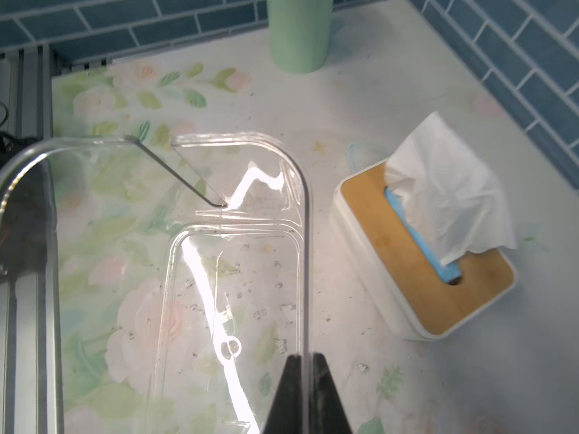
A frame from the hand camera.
So how long's the white tissue paper located at x=449, y=190? Use inches.
4.7
Of the two, the tissue box located at x=425, y=308 and the lid located at x=135, y=324, which one is farther back?
lid
Find the depth of the white tissue paper located at x=449, y=190. Use inches.
8.4
